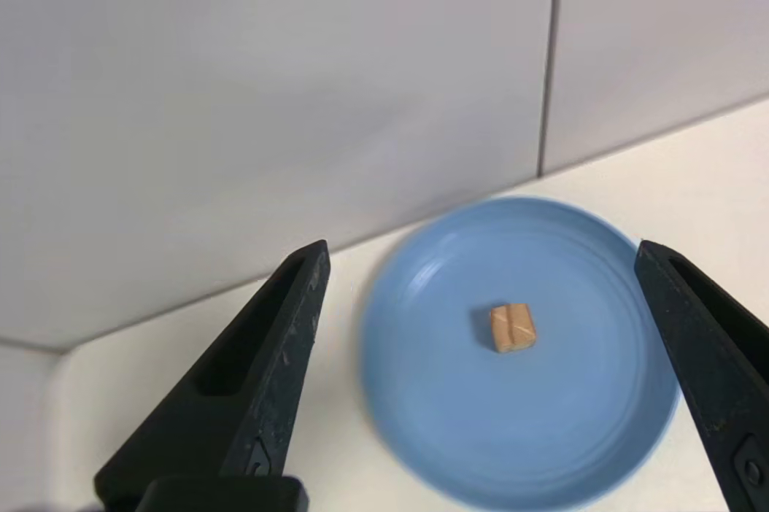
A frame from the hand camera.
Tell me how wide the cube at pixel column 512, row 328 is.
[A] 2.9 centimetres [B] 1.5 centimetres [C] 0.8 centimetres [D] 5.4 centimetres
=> [A] 2.9 centimetres
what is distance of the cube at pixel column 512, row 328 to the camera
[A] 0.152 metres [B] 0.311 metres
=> [B] 0.311 metres
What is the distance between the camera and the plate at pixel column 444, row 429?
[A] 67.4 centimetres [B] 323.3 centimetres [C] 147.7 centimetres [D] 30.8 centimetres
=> [D] 30.8 centimetres
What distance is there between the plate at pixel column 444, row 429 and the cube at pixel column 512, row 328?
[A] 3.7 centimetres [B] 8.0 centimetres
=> [B] 8.0 centimetres
